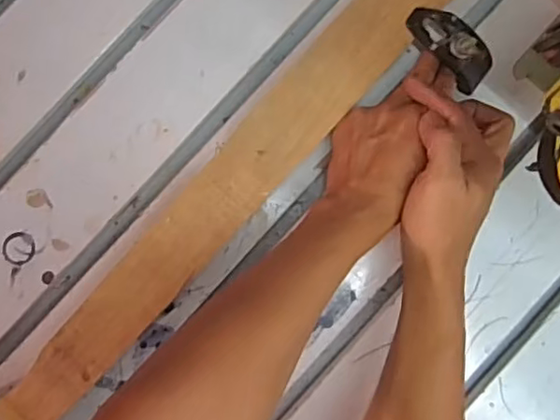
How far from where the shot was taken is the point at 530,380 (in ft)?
1.727

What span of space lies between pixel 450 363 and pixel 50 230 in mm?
331

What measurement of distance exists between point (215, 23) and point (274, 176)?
14.4 centimetres

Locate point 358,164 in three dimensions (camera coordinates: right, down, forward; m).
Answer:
(0.058, -0.036, 0.459)

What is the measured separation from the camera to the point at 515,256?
20.74 inches

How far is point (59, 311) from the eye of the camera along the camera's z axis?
0.508 meters

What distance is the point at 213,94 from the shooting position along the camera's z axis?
0.516 m

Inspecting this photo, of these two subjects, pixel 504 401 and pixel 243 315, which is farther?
pixel 504 401

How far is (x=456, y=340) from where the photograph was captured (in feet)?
1.411

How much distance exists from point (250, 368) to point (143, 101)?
0.258m

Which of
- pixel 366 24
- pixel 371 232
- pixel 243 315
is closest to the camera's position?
pixel 243 315

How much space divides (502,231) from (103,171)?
0.343 m

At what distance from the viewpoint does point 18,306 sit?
505 millimetres

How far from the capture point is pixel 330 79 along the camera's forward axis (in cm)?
48.6

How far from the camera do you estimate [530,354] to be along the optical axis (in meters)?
0.528

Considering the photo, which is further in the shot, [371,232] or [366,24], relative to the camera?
[366,24]

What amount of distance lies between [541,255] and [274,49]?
11.33 inches

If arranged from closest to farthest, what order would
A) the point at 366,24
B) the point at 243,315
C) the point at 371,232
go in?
1. the point at 243,315
2. the point at 371,232
3. the point at 366,24

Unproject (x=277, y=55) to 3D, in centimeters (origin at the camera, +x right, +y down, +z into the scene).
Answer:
(-0.3, -13.8, 53.1)

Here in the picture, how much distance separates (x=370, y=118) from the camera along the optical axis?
0.467 metres

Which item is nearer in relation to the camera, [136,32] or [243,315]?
[243,315]

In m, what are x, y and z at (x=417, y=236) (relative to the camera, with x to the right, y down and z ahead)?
(0.095, 0.017, 0.432)

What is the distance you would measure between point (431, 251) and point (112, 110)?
0.934ft
